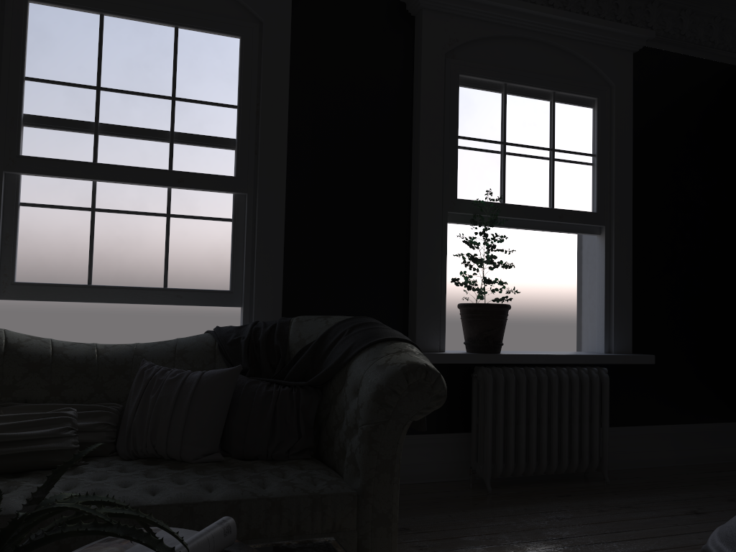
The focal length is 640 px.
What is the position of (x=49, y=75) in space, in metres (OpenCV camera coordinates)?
(-1.85, -1.24, 3.70)

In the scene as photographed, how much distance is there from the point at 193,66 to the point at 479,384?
2.78 metres

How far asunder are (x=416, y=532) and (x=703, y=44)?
4792 millimetres

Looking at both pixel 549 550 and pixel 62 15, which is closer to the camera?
pixel 549 550

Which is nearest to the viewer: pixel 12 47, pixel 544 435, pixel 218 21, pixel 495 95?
pixel 12 47

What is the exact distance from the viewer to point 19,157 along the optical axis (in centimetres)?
361

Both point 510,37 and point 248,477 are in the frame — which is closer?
point 248,477

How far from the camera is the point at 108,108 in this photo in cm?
380

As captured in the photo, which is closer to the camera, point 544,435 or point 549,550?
point 549,550

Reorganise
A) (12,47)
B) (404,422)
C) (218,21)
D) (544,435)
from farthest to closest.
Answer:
(544,435)
(218,21)
(12,47)
(404,422)

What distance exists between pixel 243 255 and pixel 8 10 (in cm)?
190

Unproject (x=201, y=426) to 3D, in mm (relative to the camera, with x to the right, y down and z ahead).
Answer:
(-760, 629, 2909)

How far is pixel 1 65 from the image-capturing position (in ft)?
11.8

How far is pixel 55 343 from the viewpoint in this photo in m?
3.23

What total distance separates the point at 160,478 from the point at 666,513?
298cm

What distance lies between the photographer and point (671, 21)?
17.5 ft

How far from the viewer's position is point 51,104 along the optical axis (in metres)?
3.70

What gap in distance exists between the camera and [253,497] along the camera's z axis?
8.05ft

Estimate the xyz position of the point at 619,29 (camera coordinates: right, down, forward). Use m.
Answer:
(1.94, -2.00, 4.92)

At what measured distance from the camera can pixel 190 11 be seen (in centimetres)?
396

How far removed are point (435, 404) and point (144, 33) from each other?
2884 millimetres

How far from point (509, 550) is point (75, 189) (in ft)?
10.3

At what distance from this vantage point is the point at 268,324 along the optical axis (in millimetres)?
3516
